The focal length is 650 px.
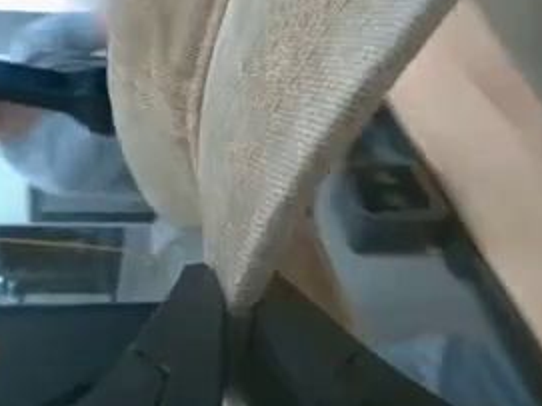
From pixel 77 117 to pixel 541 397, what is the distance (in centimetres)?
62.3

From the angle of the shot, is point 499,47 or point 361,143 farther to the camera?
point 361,143

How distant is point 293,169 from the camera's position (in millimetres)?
92

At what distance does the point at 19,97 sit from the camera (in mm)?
733

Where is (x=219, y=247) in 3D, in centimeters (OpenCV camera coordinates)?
(-0.9, 0.7, 10.4)

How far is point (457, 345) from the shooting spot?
1.151 feet

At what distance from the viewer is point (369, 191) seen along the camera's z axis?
1.137ft

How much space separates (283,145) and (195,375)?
3.9 centimetres

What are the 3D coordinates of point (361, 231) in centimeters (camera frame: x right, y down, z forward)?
(4.3, 1.4, 33.9)

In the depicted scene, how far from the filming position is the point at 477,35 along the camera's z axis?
1.102 feet

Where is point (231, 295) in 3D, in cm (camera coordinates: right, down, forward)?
(-0.6, 1.3, 9.3)

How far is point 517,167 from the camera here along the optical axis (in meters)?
0.310

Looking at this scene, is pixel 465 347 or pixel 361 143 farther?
pixel 361 143

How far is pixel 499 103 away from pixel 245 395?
263 mm

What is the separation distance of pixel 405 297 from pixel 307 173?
318mm

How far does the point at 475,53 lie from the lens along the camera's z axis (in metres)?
0.337

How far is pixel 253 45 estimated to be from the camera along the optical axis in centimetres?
10.8

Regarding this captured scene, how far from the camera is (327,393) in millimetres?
67

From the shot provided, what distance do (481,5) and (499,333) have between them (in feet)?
0.503

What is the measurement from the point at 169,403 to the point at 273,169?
0.140 feet
